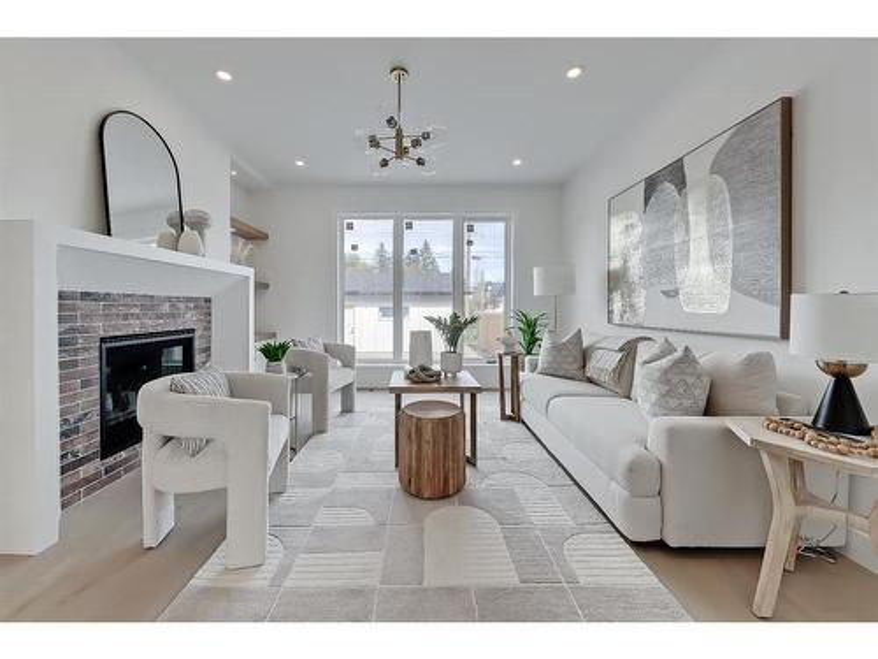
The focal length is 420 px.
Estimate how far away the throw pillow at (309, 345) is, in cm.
417.8
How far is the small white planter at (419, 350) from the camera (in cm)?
329.5
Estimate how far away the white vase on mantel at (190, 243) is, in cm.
294.9
